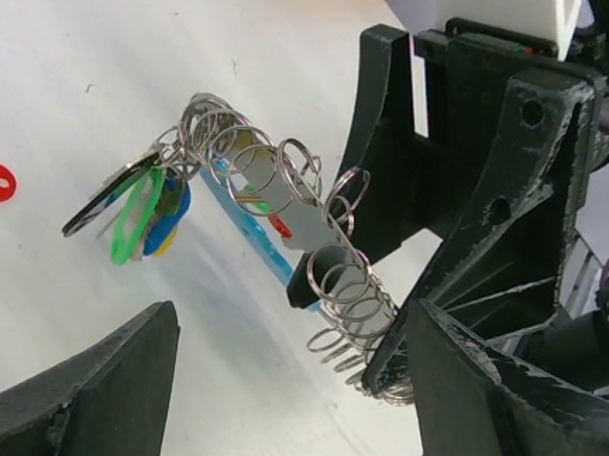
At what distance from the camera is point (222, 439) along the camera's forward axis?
269 millimetres

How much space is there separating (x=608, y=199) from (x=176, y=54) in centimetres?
58.8

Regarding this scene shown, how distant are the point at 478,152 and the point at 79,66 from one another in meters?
0.245

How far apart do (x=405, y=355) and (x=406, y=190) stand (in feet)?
0.272

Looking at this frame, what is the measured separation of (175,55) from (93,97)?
0.294ft

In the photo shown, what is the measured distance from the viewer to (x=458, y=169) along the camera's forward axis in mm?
229

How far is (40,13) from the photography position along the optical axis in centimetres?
33.3

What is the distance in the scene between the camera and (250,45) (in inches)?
18.31

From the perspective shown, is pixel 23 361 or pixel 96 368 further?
pixel 23 361

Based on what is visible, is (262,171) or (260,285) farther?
(260,285)

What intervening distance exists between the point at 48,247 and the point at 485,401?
0.764 feet

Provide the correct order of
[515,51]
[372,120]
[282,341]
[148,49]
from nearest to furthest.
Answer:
[515,51] < [372,120] < [282,341] < [148,49]

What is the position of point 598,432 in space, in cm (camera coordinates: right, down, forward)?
(3.4, 2.4, 6.3)

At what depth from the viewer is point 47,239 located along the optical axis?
0.263 meters

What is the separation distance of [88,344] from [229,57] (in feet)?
0.880

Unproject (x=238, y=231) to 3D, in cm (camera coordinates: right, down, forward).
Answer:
(-4.1, 0.2, 34.7)

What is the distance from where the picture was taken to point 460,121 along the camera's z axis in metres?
0.215

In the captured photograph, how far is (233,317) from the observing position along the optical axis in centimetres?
31.1

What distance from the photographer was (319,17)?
57.7 centimetres

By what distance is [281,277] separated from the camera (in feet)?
1.144

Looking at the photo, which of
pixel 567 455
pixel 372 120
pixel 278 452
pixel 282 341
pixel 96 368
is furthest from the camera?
pixel 282 341

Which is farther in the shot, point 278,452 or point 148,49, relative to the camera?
point 148,49

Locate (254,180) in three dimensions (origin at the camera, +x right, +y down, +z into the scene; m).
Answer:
(-0.017, -0.016, 0.190)
